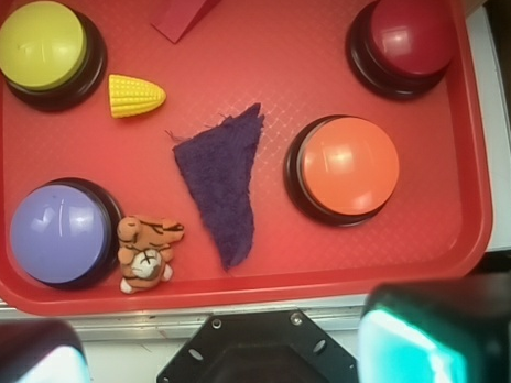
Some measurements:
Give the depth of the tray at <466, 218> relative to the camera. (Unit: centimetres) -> Approximately 29.3 centimetres
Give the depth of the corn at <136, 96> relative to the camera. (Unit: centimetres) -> Approximately 26.7 centimetres
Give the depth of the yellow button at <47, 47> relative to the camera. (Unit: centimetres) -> Approximately 25.8 centimetres
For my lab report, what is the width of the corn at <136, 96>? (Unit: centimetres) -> Approximately 2.7 centimetres
